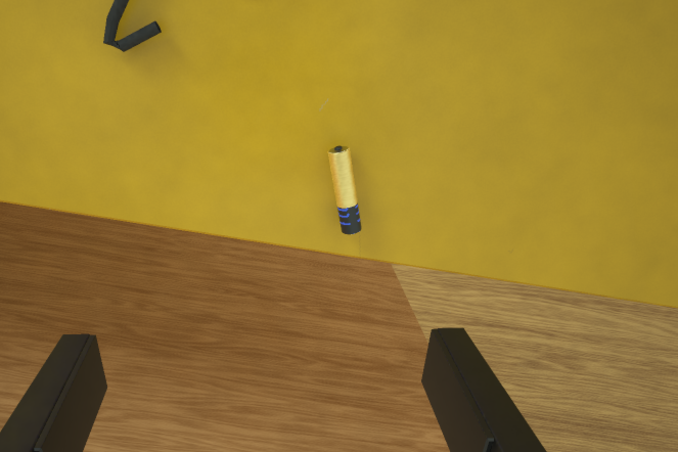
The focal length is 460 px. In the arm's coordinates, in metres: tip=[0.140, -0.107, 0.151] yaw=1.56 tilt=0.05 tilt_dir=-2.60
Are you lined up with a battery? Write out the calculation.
Battery: pixel (345, 189)
Where the gripper would land: (269, 202)
Offset right in the picture: about 0.037 m
Offset up in the picture: about 0.010 m
Picture right, in the arm's axes = (cos(yaw), sin(yaw)) = (cos(1.56), sin(1.56)) = (0.011, 1.000)
Picture up, in the arm's axes = (-sin(yaw), cos(yaw)) = (-1.000, 0.011)
Move = offset right * picture right + offset up * picture up = 0.037 * (0.011, 1.000) + 0.010 * (-1.000, 0.011) = (-0.010, 0.037) m
New position = tip + move = (0.140, -0.107) + (-0.010, 0.037) = (0.130, -0.070) m
Distance to move = sqrt((-0.010)^2 + 0.037^2) = 0.038 m
Lined up (within 0.02 m)? 0.038 >= 0.02, so no
